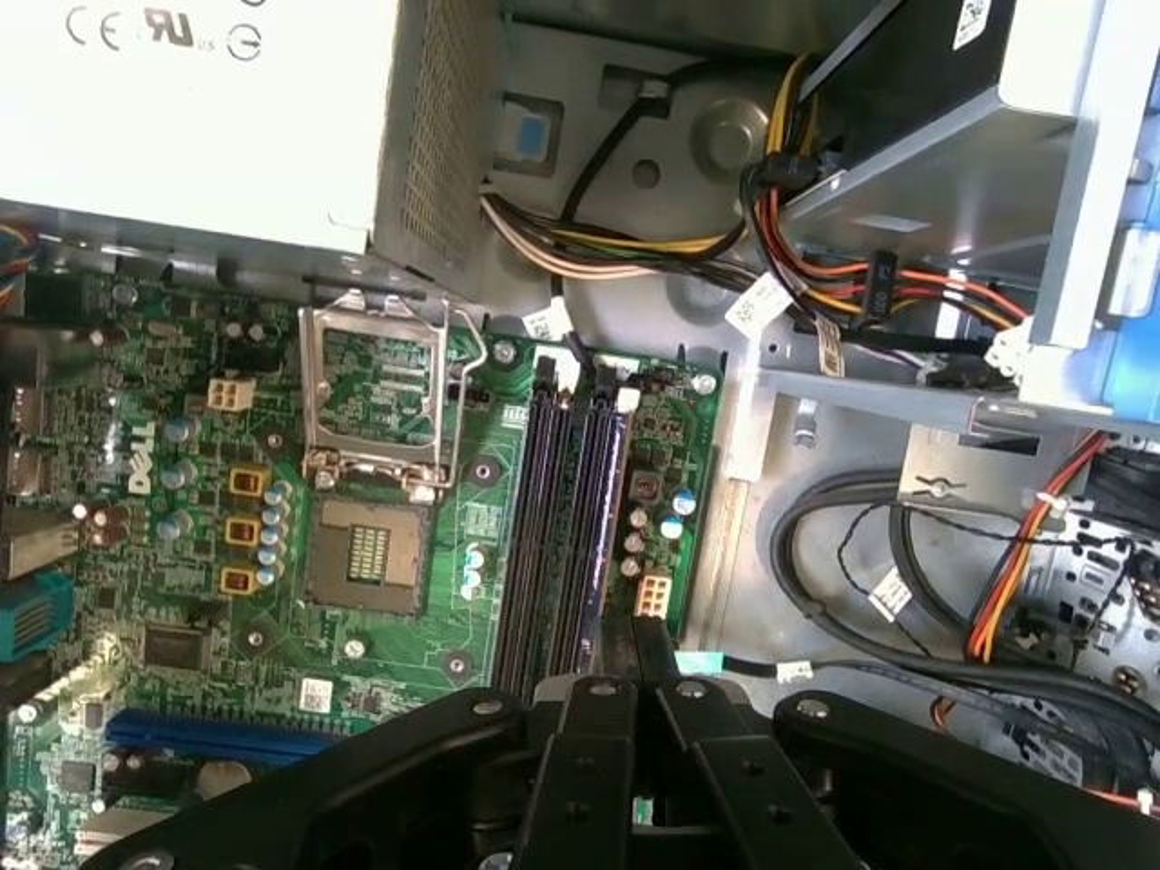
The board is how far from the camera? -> 26.1 cm, roughly.
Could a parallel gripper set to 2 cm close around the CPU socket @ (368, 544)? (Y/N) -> N
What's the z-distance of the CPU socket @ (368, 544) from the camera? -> About 26.0 cm.
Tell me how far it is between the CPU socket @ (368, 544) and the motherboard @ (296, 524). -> It comes to 2.7 cm.
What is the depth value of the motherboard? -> Around 25.8 cm.
